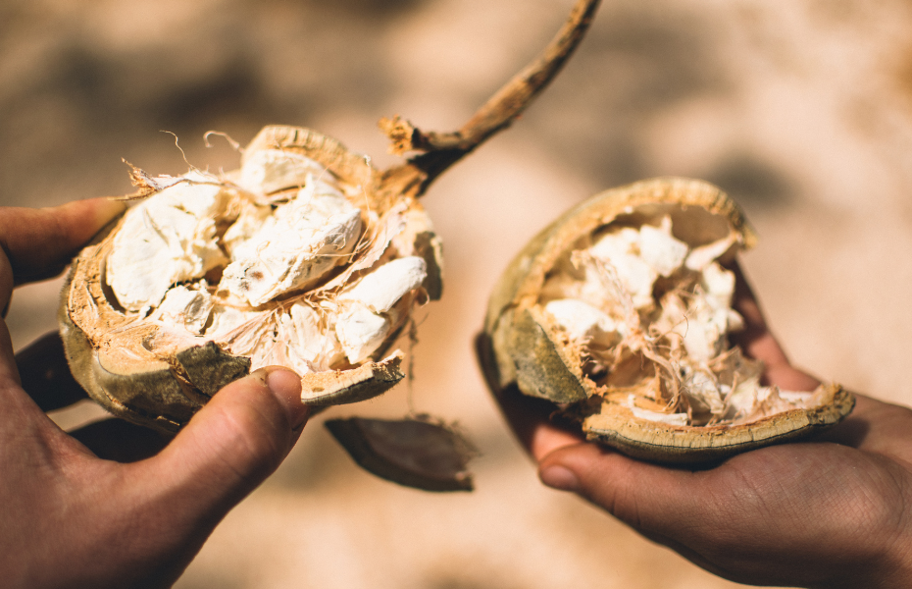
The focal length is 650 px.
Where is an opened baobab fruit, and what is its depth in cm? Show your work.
Position in the image: (250, 283)
Edge pixels: (65, 339), (432, 230)
Span in pixels = sqrt((432 - 65)^2 + (339 - 230)^2) = 383 px
Actual span: about 11.5 cm
Depth = focal length * actual span / span in pixels = 650 * 11.5 / 383 = 19.5 cm
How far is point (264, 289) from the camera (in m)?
0.193
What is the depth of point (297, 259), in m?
0.191
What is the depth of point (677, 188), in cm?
22.9
